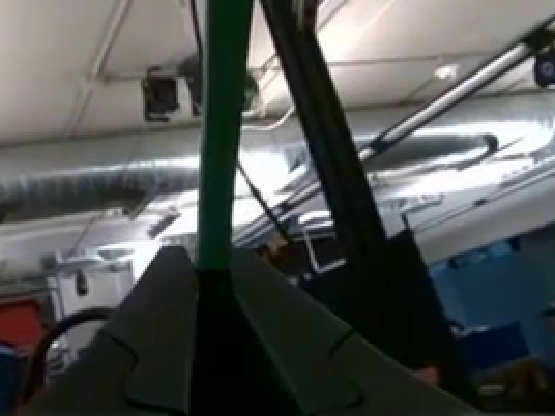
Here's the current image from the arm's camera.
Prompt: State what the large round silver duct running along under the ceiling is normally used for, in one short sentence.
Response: It is normally used to carry air through a building for ventilation, heating or cooling.

Prompt: By how much does the camera's distance to the point at (332, 189) exceed its distance to the slim green handle at (224, 27)?
Response: Approx. 57 cm

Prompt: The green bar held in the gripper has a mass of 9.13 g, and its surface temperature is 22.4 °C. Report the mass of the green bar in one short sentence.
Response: The green bar has a mass of 9.13 g.

Prompt: What's the camera depth reading for the point at (102, 133)?
Response: Approx. 460 cm

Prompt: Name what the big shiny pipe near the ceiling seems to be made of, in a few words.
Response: Shiny sheet metal

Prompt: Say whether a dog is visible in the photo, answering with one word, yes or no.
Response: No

Prompt: Which of the point at (394, 383) and the point at (346, 276) is at the greater distance from the camera?
Response: The point at (346, 276)

Prompt: Where along the depth axis is the point at (168, 123), counting from the camera?
Response: Approx. 480 cm

